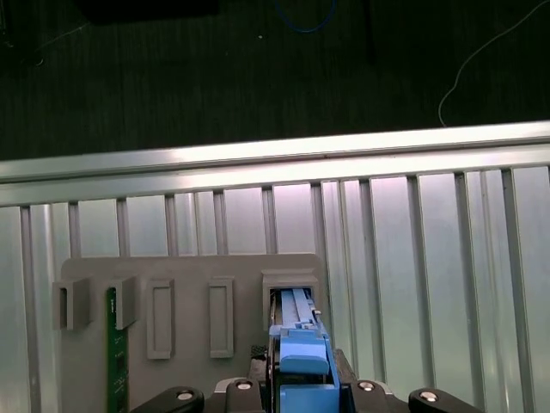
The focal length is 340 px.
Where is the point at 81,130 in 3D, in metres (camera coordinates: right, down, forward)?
(-0.598, -0.248, 1.040)

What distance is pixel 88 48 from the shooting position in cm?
104.3

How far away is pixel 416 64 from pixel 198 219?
1047 mm

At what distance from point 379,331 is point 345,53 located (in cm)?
98.7

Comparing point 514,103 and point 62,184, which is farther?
point 514,103

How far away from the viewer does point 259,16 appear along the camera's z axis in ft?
3.455

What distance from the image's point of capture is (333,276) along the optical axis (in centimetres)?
27.5

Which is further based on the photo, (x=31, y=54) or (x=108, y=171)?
(x=31, y=54)

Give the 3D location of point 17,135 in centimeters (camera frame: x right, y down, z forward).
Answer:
(-79.8, -23.3, 104.2)

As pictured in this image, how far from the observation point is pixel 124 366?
0.255 m

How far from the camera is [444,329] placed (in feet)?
0.903

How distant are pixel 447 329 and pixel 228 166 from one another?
8.77 inches

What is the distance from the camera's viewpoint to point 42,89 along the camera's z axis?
41.11 inches

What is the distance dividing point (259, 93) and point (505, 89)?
2.562 feet

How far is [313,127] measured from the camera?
41.20 inches

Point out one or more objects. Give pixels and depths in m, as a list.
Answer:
- green board [113,345]: 0.244 m

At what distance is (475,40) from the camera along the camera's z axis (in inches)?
42.32

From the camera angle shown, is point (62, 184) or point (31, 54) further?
point (31, 54)
